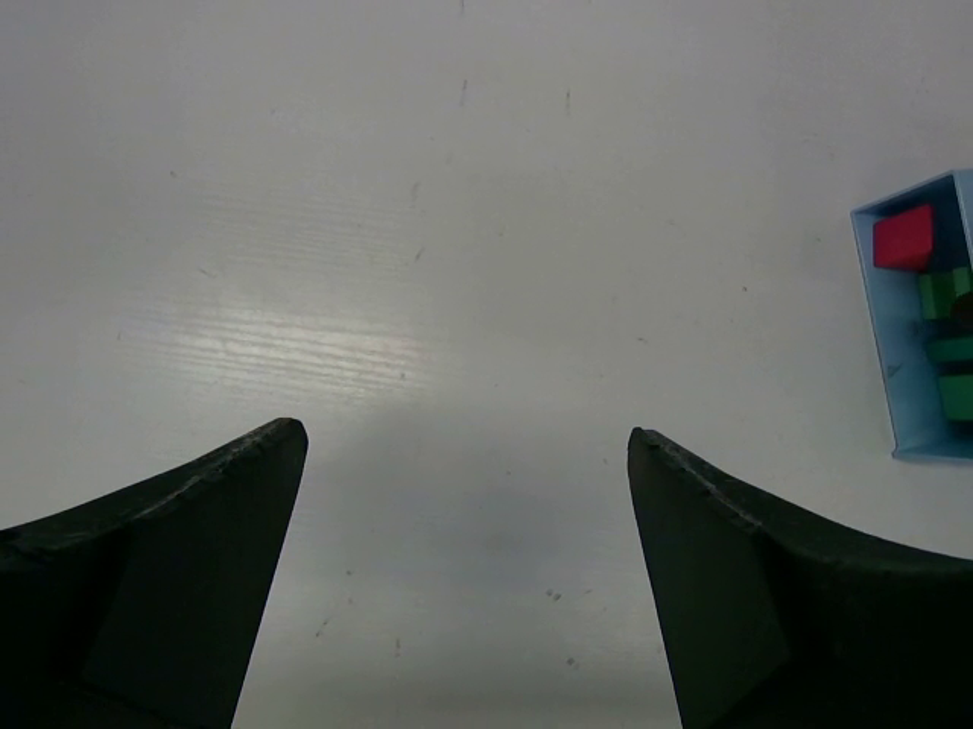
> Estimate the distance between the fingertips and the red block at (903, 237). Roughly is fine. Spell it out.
Thirty-six centimetres
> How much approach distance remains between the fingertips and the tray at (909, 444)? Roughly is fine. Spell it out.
Thirteen centimetres
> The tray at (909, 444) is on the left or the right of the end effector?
Right
